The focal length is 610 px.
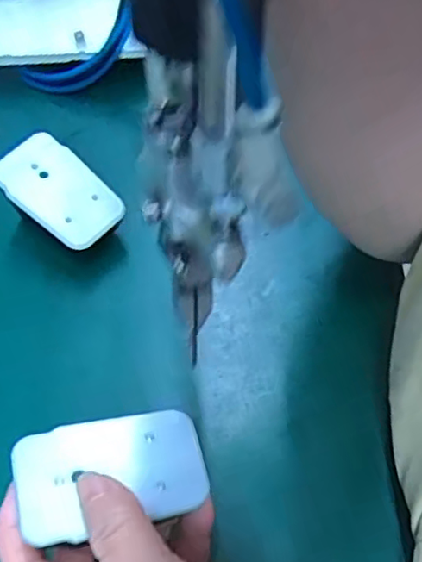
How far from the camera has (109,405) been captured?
32.4 cm

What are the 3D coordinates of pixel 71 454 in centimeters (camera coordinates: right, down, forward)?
(-5.4, 6.8, 22.8)

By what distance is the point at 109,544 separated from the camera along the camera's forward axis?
190 mm

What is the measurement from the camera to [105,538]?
7.52 inches

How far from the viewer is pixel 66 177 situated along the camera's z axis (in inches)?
14.66

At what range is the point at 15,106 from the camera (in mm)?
460

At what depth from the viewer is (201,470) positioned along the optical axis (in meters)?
0.23

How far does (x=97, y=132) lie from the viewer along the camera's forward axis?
1.520ft

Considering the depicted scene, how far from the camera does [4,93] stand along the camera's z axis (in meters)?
0.47

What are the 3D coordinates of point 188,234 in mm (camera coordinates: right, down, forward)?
(-6, -11, 176)

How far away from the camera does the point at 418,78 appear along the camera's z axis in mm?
237
